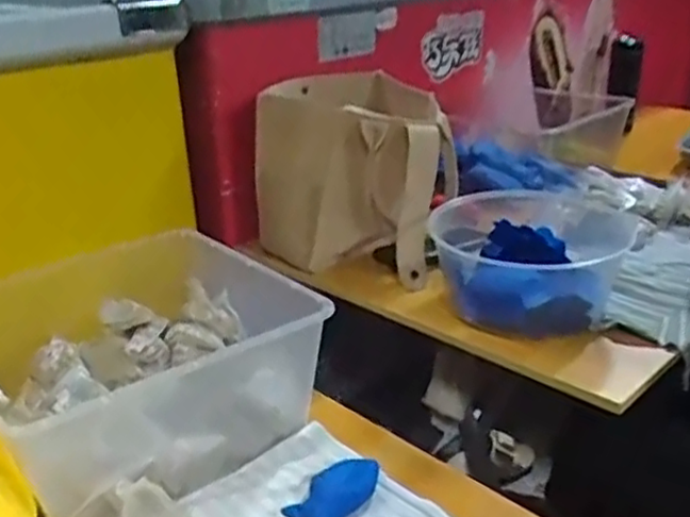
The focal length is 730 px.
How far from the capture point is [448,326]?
0.818 metres

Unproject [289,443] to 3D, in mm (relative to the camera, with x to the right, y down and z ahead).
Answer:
(-53, 177, 692)

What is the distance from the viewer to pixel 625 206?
111.2cm

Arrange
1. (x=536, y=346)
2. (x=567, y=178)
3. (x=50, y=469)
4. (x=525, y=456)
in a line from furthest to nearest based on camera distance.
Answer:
1. (x=525, y=456)
2. (x=567, y=178)
3. (x=536, y=346)
4. (x=50, y=469)

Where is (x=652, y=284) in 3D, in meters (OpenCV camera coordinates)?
(0.381, 0.033, 0.905)

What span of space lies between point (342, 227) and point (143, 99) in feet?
1.074

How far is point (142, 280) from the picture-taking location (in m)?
0.850

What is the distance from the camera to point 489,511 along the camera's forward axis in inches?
25.77

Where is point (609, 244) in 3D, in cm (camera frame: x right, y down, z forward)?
(37.9, -2.0, 104.7)

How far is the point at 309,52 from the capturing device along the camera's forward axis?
3.729ft

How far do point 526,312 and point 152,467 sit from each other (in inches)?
17.14

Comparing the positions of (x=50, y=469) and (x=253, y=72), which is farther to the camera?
(x=253, y=72)

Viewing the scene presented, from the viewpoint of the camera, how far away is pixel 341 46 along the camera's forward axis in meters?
1.188

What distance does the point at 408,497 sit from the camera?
2.055ft

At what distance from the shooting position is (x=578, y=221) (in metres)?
1.013

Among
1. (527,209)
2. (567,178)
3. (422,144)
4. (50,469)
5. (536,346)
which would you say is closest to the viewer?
(50,469)

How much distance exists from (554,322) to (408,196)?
23.8 cm

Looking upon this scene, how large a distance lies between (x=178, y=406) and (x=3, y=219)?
2.183ft

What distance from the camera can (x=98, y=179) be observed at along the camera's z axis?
1.105 meters

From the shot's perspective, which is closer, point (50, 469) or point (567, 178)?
point (50, 469)

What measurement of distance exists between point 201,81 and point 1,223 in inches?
16.75

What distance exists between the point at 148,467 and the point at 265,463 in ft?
0.388
